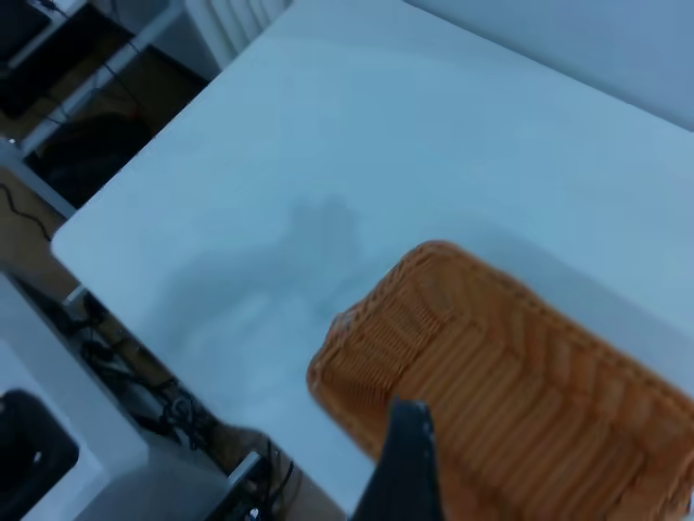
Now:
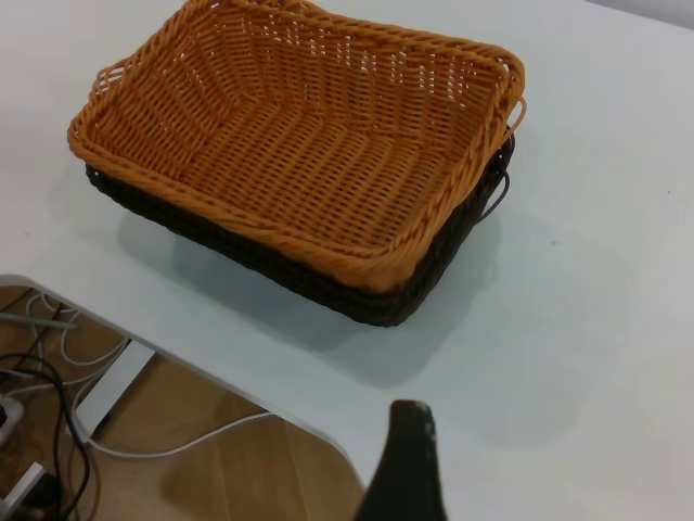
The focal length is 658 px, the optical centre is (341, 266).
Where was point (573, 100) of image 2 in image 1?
out of view
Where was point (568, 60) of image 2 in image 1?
out of view
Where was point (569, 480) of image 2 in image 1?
out of view
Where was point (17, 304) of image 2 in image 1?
hidden
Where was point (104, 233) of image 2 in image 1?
hidden
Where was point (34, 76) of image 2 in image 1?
[283, 230]
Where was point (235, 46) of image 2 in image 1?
[451, 282]
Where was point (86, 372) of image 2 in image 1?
hidden
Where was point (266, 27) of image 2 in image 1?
[480, 280]
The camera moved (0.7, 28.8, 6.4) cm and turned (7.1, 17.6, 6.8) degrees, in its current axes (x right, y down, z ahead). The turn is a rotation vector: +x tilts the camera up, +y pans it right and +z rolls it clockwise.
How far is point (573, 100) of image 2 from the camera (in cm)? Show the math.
In image 1: out of view, so can't triangulate
Estimated depth ~ 65.8 cm
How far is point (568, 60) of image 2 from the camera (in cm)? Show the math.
In image 1: out of view, so can't triangulate
Estimated depth ~ 69.0 cm
